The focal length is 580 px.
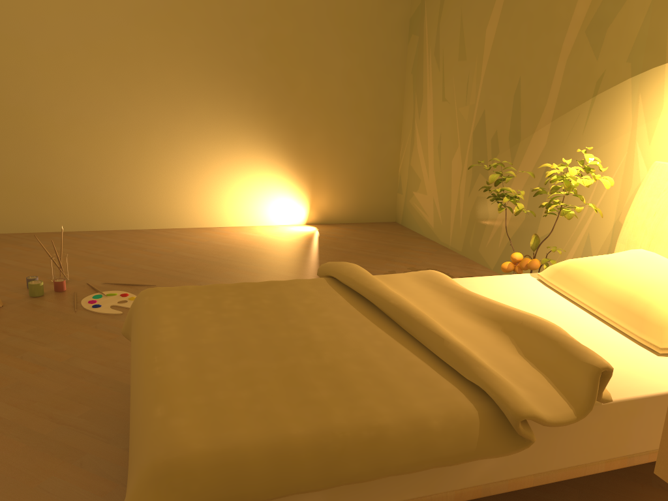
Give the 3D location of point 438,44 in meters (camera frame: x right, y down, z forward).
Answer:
(0.83, -1.64, 4.59)

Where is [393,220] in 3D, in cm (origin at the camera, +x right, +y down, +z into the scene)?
(57, -29, 548)

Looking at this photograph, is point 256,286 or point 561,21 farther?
point 561,21

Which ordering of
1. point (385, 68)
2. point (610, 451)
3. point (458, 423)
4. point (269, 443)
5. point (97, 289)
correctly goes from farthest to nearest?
point (385, 68) > point (97, 289) > point (610, 451) > point (458, 423) > point (269, 443)

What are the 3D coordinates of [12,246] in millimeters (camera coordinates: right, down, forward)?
(-2264, -25, 4077)

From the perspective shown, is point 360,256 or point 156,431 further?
point 360,256

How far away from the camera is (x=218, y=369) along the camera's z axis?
149 centimetres

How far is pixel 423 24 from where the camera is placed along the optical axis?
481 cm

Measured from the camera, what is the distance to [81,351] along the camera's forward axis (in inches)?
98.8

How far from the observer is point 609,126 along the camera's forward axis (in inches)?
117

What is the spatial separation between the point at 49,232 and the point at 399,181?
2.99 m

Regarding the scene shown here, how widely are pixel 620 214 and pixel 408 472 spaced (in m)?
2.23

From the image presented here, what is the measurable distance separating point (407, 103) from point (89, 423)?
13.1ft

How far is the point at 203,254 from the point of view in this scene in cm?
409

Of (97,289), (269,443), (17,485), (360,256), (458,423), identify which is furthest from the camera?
(360,256)

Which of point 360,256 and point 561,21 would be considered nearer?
point 561,21

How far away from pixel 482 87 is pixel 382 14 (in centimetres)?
141

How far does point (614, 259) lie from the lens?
2266 mm

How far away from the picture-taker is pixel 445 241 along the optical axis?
15.2 feet

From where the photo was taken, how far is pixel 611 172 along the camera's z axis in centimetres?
298

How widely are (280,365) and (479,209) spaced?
9.60ft

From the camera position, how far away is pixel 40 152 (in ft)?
14.3

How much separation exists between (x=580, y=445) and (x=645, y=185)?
1.61 meters
